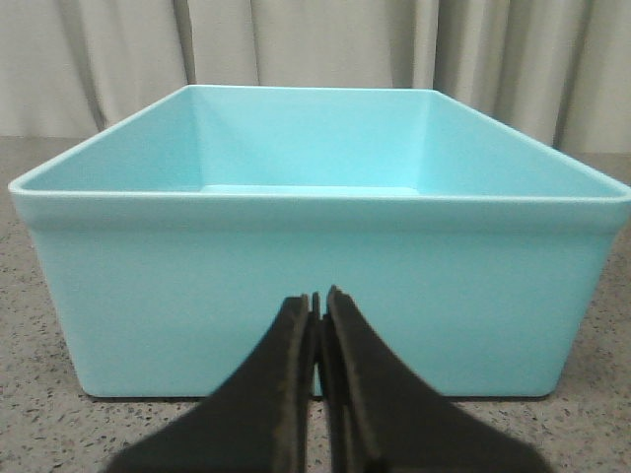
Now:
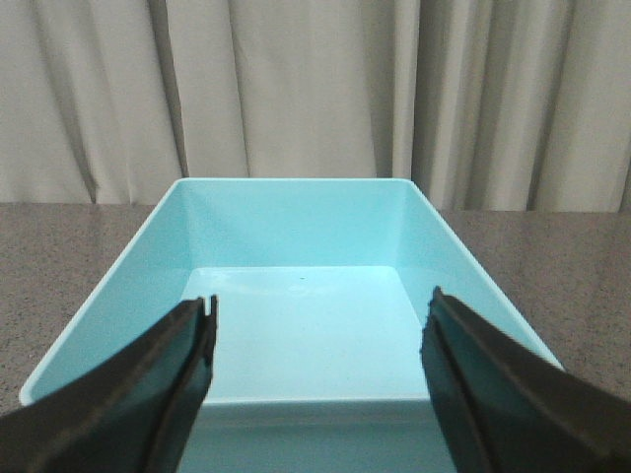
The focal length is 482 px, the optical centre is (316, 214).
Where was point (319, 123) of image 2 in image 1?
[336, 54]
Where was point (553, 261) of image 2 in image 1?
hidden
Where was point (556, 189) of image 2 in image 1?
[583, 132]
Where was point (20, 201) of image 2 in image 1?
[27, 136]
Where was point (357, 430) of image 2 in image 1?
[386, 236]
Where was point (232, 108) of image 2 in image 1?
[245, 36]
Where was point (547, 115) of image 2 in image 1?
[575, 52]
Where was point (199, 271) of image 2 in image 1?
[209, 187]
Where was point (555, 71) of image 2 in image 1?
[585, 3]
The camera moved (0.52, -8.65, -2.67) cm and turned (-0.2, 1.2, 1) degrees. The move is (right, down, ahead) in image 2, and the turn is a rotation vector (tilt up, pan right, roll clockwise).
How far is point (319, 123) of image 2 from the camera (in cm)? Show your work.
Match in image 1: (336, 54)
Lens distortion: small
Corrected for the turn = (336, 54) rotated by (0.2, -1.2, -1) degrees = (323, 52)
Disparity in y = 52 - 123 = -71 px
Pixels from centre = 52 - 214 = -162 px
Depth = (focal length * move down - pixels from centre * move ahead) / disparity = (482 * (-8.65) - (-162) * (-2.67)) / (-71) = (-4169.3 - 432.54) / (-71) = -4601.84 / (-71) = 64.8 cm
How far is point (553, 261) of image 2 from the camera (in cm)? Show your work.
Match in image 1: hidden, so can't triangulate
Depth ≈ 55.4 cm
